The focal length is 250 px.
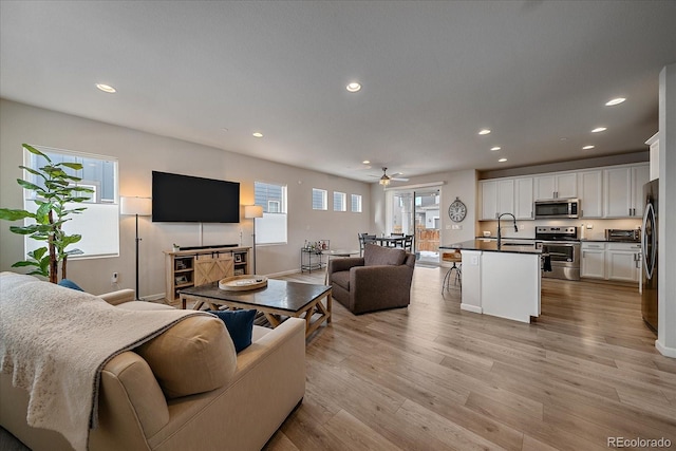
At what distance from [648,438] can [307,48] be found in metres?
3.41

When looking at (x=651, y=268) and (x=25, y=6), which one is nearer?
(x=25, y=6)

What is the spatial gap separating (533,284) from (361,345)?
7.26ft

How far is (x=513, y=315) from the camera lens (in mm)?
3129

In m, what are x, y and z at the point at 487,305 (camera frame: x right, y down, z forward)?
(1.98, 1.07, 3.33)

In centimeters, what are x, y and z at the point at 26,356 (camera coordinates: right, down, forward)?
(-114, 48, 92)

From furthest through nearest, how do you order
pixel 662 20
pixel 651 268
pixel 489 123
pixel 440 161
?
pixel 440 161 > pixel 489 123 > pixel 651 268 > pixel 662 20

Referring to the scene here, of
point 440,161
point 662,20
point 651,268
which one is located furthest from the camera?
point 440,161

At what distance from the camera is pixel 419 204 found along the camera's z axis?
25.6ft

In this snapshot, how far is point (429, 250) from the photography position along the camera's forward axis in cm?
767

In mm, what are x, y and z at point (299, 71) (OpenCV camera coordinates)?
(-365, -1458, 2369)

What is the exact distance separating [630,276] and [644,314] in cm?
269

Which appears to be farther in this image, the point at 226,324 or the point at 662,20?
the point at 662,20

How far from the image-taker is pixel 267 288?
9.61ft

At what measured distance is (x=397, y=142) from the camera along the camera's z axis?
441cm

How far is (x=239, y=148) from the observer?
15.8 feet

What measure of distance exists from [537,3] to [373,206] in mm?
7244

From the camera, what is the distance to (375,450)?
1364 millimetres

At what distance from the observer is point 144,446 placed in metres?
0.80

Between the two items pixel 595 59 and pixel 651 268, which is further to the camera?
pixel 651 268

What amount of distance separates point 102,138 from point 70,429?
4262 millimetres

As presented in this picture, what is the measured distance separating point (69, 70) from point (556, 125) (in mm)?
5865

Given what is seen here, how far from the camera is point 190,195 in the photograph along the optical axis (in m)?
4.46
